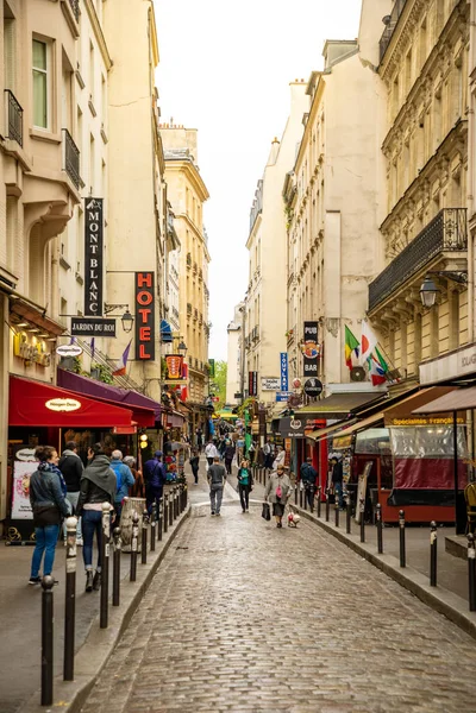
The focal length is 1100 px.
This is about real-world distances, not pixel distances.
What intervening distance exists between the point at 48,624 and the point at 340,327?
36.0 m

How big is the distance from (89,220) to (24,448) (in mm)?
12548

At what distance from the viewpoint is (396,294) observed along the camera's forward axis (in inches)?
1235

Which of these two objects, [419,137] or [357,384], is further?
[357,384]

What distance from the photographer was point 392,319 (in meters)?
35.0

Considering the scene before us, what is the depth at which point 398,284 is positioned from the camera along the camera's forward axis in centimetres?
3111

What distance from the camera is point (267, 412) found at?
7131 cm

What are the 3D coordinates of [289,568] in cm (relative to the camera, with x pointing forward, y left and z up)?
(1661, -78, -321)

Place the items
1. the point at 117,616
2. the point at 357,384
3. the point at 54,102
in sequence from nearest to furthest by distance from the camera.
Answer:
the point at 117,616
the point at 54,102
the point at 357,384

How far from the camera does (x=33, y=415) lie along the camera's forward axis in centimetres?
1981

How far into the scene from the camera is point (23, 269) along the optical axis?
20703 mm

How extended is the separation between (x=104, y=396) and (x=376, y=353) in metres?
9.29

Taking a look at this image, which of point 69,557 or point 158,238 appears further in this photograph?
point 158,238

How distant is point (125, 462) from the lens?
21.3 metres

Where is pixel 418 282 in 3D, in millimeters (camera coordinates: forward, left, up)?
(28250, -4633, 1912)

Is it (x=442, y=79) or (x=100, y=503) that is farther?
(x=442, y=79)

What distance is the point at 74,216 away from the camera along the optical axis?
1139 inches

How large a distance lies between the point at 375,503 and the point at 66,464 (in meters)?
10.7

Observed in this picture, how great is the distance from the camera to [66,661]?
308 inches

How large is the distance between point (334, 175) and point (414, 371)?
14223 millimetres

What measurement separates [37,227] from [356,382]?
21840 millimetres

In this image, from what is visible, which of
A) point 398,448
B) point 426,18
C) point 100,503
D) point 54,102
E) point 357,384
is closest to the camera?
point 100,503

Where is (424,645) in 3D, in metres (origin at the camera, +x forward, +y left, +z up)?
(10.16, -1.72, -2.68)
